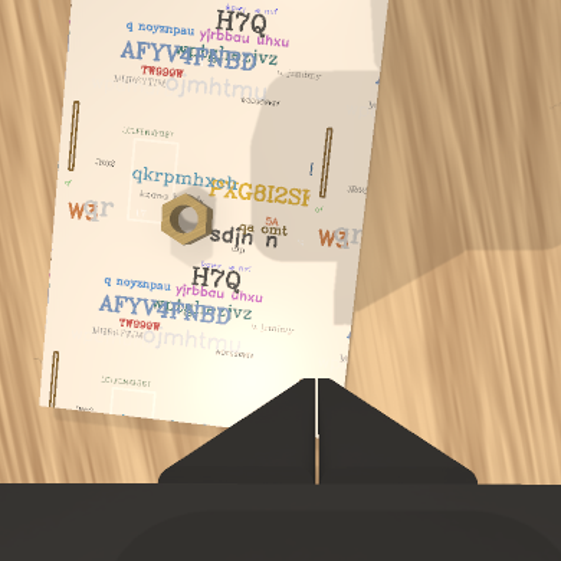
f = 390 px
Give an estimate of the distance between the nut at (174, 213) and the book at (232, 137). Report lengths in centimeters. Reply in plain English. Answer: Around 4.3 cm.
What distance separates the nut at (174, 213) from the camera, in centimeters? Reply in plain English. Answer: Close to 17.6 cm.
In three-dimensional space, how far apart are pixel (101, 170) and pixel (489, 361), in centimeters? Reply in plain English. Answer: Approximately 20.3 cm.
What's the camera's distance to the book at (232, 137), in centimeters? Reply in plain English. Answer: About 17.6 cm.
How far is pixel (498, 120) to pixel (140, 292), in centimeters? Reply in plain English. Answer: Looks like 18.5 cm.
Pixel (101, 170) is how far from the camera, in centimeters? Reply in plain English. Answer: Roughly 18.3 cm from the viewpoint.
